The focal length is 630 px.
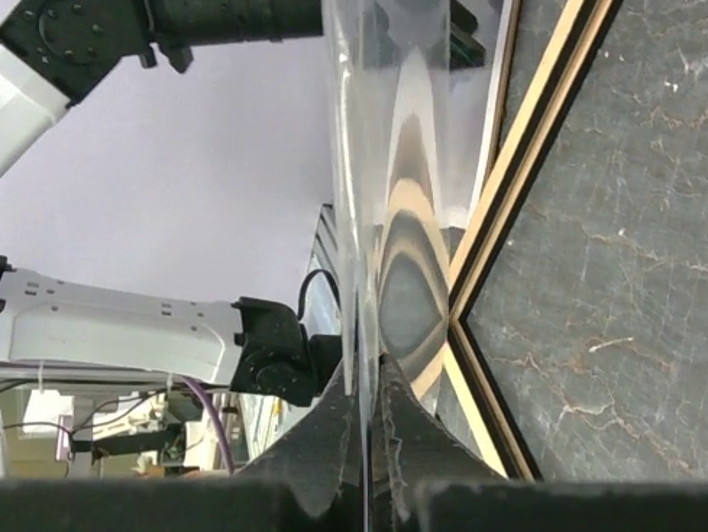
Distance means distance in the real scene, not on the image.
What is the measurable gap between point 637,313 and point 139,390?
75.7 cm

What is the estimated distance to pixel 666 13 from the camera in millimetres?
310

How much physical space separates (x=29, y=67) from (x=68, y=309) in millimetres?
189

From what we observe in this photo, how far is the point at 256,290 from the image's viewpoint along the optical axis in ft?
3.041

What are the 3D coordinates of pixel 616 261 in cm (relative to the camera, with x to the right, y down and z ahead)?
(13.9, -0.2, 32.6)

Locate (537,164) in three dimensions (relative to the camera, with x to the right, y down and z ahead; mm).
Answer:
(118, -65, 401)

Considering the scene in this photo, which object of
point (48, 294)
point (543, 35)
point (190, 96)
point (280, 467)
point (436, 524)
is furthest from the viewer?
point (190, 96)

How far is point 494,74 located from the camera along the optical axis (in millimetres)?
456

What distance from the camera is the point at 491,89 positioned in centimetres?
45.8

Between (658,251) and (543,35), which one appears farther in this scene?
(543,35)

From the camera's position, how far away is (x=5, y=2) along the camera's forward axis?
0.682m

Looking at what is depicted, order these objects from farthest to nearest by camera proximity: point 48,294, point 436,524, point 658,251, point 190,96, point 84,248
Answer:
point 84,248 → point 190,96 → point 48,294 → point 658,251 → point 436,524

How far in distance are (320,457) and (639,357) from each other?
0.266 m

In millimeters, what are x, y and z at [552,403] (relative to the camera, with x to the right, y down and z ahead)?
(118, 82, 365)

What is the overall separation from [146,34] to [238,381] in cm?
29.6

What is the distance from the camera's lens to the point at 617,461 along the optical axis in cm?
31.0

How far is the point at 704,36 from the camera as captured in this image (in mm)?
287

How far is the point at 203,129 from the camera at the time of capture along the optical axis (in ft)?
2.618

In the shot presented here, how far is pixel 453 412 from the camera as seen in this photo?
47.4 cm

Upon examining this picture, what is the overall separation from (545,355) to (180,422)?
4.315 feet

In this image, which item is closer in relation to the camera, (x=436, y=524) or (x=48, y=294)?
(x=436, y=524)

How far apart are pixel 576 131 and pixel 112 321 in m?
0.374
